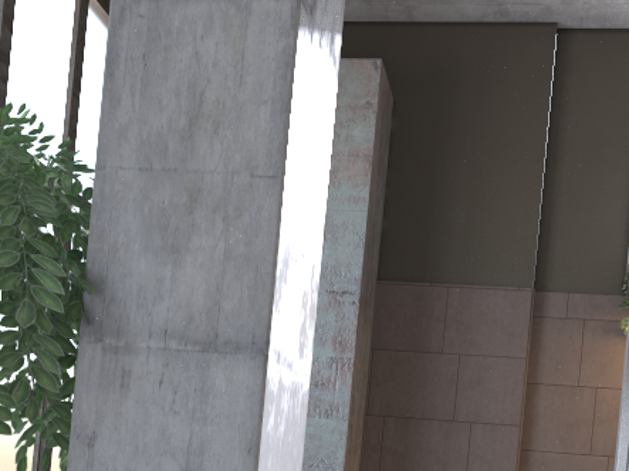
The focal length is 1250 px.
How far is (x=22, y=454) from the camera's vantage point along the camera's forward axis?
311cm

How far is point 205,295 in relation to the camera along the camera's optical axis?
8.42ft

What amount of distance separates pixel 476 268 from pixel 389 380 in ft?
3.44

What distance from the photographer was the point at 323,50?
2.95m

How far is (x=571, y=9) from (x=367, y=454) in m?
3.53

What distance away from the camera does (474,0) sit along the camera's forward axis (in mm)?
9662

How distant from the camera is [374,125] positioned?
910cm

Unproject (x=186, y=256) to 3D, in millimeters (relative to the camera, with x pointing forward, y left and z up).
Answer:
(2593, 262, -42)

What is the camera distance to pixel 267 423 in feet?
8.34

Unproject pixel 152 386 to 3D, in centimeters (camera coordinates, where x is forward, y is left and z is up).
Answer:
(254, 33, -30)

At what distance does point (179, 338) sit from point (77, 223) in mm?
450

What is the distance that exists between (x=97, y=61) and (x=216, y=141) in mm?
5364

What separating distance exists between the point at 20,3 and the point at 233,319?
4.56 meters

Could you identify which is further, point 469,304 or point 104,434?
point 469,304

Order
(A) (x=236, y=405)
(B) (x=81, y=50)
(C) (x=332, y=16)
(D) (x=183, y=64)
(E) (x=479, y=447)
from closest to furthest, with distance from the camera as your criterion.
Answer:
(A) (x=236, y=405), (D) (x=183, y=64), (C) (x=332, y=16), (B) (x=81, y=50), (E) (x=479, y=447)

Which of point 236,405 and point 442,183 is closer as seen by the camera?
point 236,405

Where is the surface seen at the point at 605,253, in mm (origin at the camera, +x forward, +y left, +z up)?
(9557, -2150, -151)

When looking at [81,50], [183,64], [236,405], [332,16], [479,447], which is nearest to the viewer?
[236,405]

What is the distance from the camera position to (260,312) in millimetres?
2540

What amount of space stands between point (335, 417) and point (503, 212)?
212 centimetres

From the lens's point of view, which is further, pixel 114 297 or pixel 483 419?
pixel 483 419

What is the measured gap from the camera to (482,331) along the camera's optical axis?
943cm

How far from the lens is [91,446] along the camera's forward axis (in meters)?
2.53
